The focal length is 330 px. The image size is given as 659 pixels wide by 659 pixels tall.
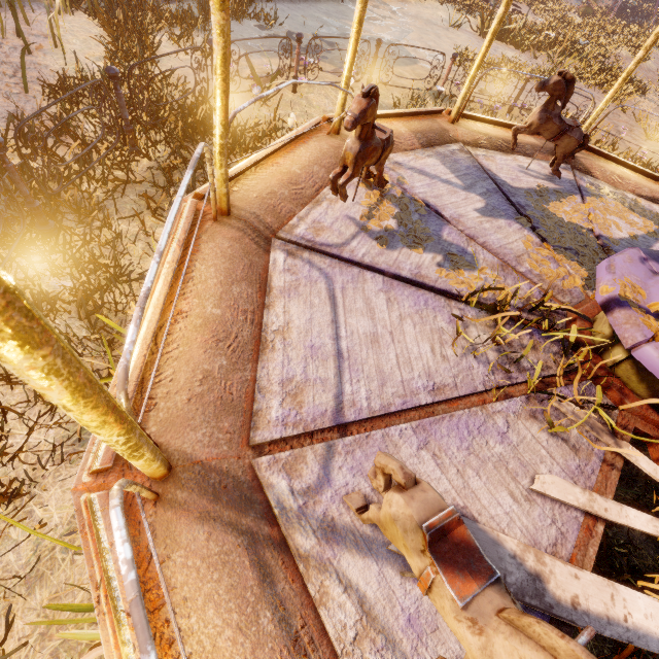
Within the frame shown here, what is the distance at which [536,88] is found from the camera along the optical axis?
365 centimetres

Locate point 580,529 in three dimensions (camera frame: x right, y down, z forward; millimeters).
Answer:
(1461, 1167, 1920)

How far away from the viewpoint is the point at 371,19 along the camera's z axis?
39.0ft

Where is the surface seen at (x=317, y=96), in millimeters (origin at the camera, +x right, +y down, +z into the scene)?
(-265, -5215, 7367)

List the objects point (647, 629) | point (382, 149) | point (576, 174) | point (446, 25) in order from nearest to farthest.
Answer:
1. point (647, 629)
2. point (382, 149)
3. point (576, 174)
4. point (446, 25)

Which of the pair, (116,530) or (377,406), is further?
(377,406)

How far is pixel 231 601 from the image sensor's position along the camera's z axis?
1.35 metres

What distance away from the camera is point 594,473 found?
2.11m

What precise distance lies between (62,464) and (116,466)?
2.14 meters

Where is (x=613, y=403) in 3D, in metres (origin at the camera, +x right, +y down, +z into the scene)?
(2.15, 0.56, 2.50)

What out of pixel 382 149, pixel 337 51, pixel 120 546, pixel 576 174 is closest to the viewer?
pixel 120 546

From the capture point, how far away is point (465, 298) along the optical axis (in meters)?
2.72

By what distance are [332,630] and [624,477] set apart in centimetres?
347

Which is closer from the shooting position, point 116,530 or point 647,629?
point 116,530

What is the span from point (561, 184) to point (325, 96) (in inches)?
219

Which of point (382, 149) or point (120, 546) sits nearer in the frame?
point (120, 546)

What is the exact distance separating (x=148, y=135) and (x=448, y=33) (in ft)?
43.7

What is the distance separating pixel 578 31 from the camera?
17.2 meters

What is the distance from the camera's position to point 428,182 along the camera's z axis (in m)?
3.71

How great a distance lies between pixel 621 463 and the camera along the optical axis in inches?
87.4

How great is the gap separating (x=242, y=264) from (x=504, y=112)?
10.1 meters

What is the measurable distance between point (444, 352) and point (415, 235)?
1.26 metres

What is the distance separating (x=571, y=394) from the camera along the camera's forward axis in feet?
7.97
